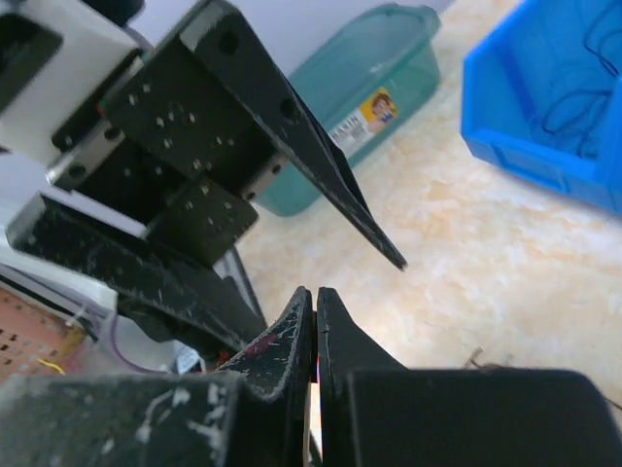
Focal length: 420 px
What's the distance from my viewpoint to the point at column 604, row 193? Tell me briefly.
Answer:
The depth of the point at column 604, row 193 is 27.3 cm.
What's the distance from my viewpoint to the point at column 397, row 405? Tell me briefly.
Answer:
The depth of the point at column 397, row 405 is 3.2 cm.
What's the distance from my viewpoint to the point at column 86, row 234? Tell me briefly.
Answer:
The depth of the point at column 86, row 234 is 16.1 cm.
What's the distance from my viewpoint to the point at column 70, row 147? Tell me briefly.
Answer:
The depth of the point at column 70, row 147 is 16.4 cm.
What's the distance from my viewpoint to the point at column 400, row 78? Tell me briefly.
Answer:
The depth of the point at column 400, row 78 is 51.3 cm.
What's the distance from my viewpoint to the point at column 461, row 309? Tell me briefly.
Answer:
The depth of the point at column 461, row 309 is 34.4 cm.
